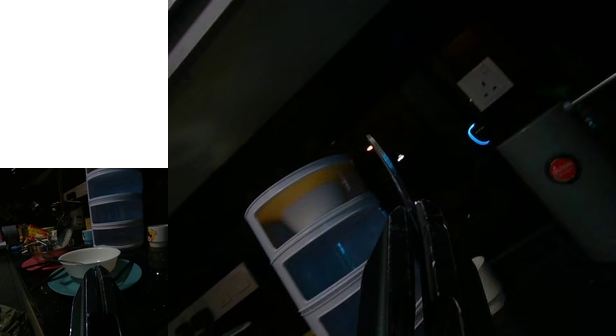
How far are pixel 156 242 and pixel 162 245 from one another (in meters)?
0.03

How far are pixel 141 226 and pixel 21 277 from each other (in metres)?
0.49

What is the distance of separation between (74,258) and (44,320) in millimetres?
205

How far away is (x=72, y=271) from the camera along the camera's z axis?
30.7 cm

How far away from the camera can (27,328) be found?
3.183 ft

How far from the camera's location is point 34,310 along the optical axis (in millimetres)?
256

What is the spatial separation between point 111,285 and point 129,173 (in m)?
0.57

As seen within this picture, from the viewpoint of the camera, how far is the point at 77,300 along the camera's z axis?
0.249 ft

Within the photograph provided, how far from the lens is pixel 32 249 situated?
18.63 inches

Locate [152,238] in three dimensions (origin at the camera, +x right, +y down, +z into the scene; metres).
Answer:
(0.269, -0.053, 0.547)

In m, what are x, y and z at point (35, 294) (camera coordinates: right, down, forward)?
(-0.106, 0.093, 0.308)

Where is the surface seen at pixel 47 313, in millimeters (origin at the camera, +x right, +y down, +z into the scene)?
(-62, 103, 239)

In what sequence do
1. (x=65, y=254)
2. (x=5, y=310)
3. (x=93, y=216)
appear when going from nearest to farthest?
(x=65, y=254)
(x=93, y=216)
(x=5, y=310)

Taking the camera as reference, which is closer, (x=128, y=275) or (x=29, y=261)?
(x=128, y=275)

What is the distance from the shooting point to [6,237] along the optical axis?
1127mm

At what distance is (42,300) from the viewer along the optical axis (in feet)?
0.93

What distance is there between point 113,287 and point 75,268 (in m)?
0.22

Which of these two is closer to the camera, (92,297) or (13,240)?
(92,297)

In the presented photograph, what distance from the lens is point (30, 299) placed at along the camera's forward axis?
11.60 inches

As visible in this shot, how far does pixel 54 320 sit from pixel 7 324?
0.89 metres

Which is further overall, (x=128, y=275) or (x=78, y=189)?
(x=78, y=189)

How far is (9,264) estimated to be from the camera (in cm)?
114.4

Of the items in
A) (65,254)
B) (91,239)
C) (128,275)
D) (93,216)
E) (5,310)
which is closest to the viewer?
(128,275)
